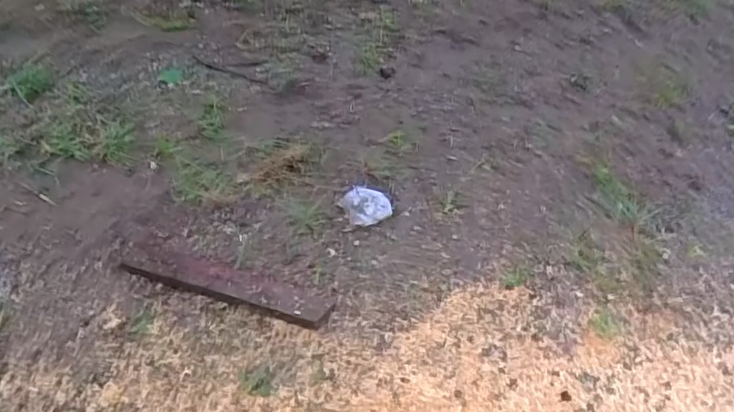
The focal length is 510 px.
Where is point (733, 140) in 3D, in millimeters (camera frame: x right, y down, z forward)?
(1559, -278, 2158)

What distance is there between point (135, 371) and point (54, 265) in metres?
0.375

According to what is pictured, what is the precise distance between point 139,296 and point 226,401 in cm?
35.3

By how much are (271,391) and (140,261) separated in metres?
0.456

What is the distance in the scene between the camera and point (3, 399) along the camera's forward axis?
1087mm

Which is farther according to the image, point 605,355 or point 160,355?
point 605,355

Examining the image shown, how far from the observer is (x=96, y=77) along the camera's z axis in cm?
171.5

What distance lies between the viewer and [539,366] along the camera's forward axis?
1.267 meters

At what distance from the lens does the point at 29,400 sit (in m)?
1.092

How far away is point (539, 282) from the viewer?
141.4 cm

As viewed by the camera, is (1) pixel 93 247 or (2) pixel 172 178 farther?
(2) pixel 172 178

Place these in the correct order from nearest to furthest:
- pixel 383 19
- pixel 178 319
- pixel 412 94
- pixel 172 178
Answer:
pixel 178 319
pixel 172 178
pixel 412 94
pixel 383 19

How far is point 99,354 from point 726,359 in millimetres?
1625

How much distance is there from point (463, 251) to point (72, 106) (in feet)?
4.296

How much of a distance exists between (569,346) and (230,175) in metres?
1.054

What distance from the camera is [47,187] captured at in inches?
57.05

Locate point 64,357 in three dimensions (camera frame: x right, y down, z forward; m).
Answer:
(-0.689, 0.346, 1.157)

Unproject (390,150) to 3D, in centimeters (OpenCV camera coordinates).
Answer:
(8.0, -18.4, 168.7)

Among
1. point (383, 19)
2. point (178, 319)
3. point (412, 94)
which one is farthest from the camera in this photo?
point (383, 19)

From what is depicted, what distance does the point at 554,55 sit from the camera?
2380 mm

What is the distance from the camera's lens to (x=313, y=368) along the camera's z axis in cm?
119.5

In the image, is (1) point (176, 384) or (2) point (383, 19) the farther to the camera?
(2) point (383, 19)

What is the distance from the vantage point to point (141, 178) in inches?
58.39
